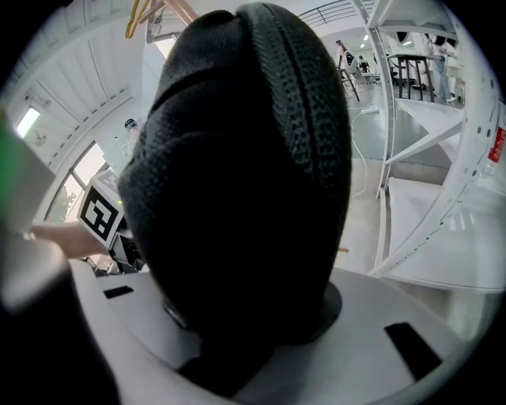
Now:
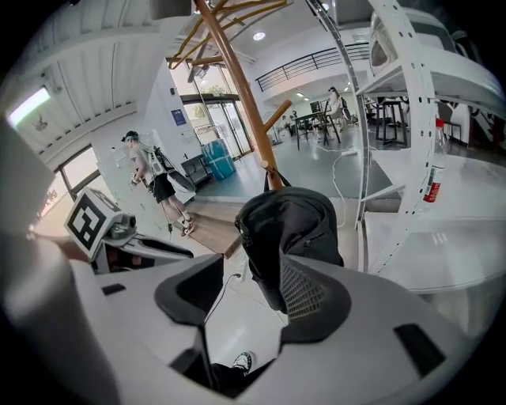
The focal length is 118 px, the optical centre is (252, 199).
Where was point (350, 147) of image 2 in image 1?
[371, 105]
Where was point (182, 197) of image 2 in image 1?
hidden
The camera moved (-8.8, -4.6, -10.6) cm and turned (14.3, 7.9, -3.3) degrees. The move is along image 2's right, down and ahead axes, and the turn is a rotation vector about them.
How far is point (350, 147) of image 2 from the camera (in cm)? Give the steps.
In image 1: (371, 105)
Lens distortion: too large to triangulate
Estimated depth ≈ 162.2 cm
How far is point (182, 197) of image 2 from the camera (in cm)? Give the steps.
In image 1: hidden, so can't triangulate
Estimated depth ≈ 243.5 cm
